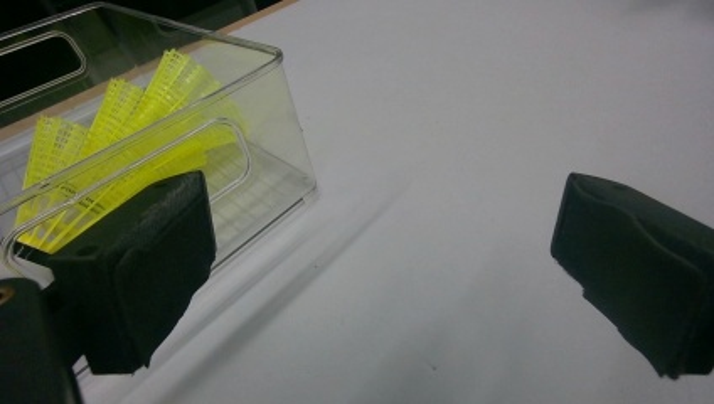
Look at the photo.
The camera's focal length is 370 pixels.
Q: What depth does the camera see the point at 320,241 at? In cm, please. Leave out the unit.
A: 18.0
Q: What depth does the camera see the point at 248,283 at? In cm, please. Leave out the unit.
A: 16.9
Q: What depth does the camera see the point at 544,372 at? In cm, please. Leave out the unit.
A: 12.2
Q: What depth does the camera see the point at 489,29 at? In cm, please. Leave out the unit.
A: 33.0
Q: What depth does the camera see the point at 677,345 at? In cm, please. Leave out the unit.
A: 6.1
